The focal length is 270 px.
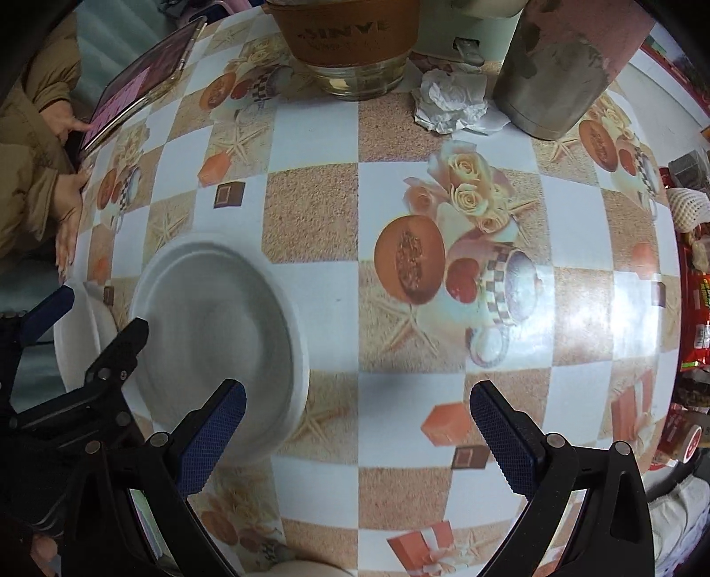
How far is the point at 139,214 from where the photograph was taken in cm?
19.3

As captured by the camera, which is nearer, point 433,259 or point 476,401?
point 476,401

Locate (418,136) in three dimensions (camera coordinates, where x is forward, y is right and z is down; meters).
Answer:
(0.159, 0.041, -0.113)

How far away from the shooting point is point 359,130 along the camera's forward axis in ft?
0.541

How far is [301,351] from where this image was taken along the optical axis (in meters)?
0.122

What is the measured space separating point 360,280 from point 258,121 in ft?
0.516

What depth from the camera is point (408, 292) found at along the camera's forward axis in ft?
0.522

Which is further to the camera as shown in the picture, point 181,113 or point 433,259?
point 181,113

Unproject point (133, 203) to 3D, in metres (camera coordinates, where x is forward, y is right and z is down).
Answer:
(0.195, -0.228, -0.102)

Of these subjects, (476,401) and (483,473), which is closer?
(476,401)

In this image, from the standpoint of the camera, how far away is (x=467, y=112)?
13.8 centimetres

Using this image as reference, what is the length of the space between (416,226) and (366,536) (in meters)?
0.235

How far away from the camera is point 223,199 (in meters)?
0.178

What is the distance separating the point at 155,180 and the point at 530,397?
0.361 meters

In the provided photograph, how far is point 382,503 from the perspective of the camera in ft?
0.521

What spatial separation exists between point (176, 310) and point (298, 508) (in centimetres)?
17.7

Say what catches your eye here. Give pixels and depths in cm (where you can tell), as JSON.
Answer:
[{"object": "brown sleeve", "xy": [350, 40]}, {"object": "plate", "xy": [213, 328], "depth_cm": 17.7}, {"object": "crumpled tissue", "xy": [448, 102], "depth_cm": 13.9}, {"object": "bowl", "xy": [80, 350]}, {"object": "metal tumbler", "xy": [554, 66]}]

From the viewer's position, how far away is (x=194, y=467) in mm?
59
